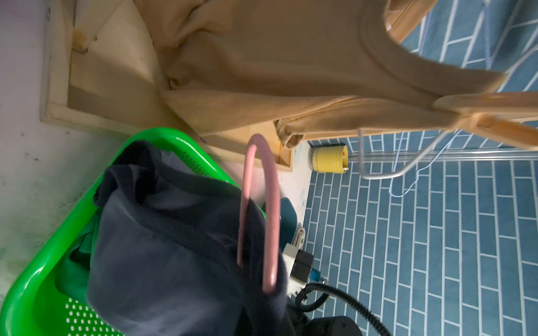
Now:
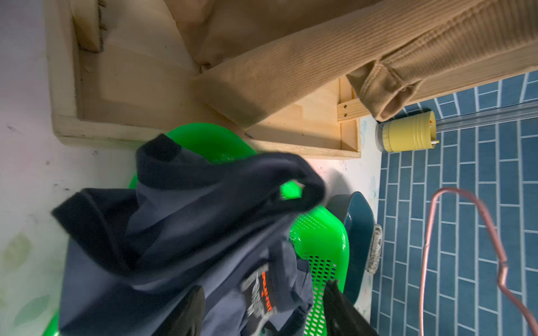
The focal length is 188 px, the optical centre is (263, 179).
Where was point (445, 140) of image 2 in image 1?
[353, 168]
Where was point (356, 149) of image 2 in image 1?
[289, 165]
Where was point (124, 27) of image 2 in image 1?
[109, 37]
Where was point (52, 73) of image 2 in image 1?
[53, 71]
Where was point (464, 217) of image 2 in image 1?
[358, 226]
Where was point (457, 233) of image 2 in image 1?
[353, 237]
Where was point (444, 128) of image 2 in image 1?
[353, 159]
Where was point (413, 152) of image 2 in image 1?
[333, 174]
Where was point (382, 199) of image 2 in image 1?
[308, 208]
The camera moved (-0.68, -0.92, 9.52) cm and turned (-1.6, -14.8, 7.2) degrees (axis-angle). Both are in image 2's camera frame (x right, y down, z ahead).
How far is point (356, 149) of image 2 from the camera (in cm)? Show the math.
In image 1: (289, 165)
Lens distortion: small
With the camera's turn undone = (289, 165) rotated by (1.6, 14.8, -7.2) degrees = (339, 152)
Parallax in x = 339 - 356 = -17 px
Pixels from centre = 339 - 263 = 76 px
Depth = (focal length · move right - pixels from centre · move ahead) / parallax = (188 · (-0.68) - 76 · 9.52) / (-17) = (-127.84 - 723.52) / (-17) = -851.36 / (-17) = 50.1 cm
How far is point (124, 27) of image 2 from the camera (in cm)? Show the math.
In image 1: (109, 37)
Lens distortion: small, but non-square pixels can throw off triangulation
Depth by eye ≈ 21.7 cm
